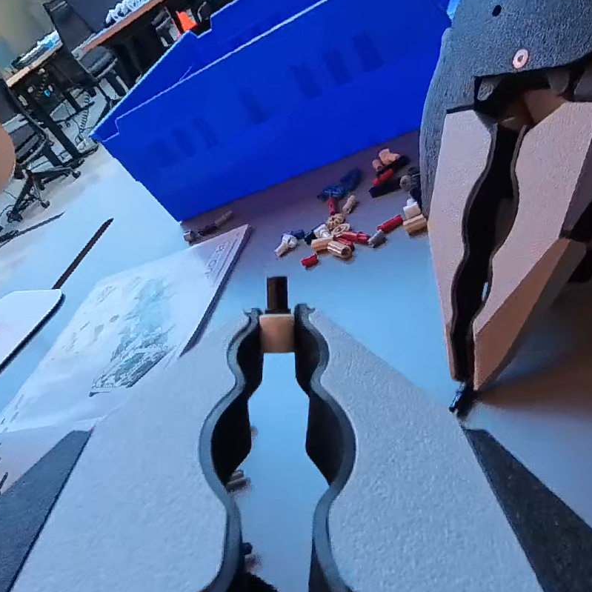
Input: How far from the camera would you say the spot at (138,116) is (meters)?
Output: About 0.481 m.
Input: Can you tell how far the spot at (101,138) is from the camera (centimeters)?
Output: Somewhere near 51.1 cm.
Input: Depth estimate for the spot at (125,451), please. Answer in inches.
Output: 3.5 in from the camera.
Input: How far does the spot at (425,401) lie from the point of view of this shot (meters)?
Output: 0.102 m from the camera.
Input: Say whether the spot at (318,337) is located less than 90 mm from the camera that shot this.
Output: No
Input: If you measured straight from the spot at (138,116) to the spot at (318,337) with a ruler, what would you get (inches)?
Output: approx 16.0 in
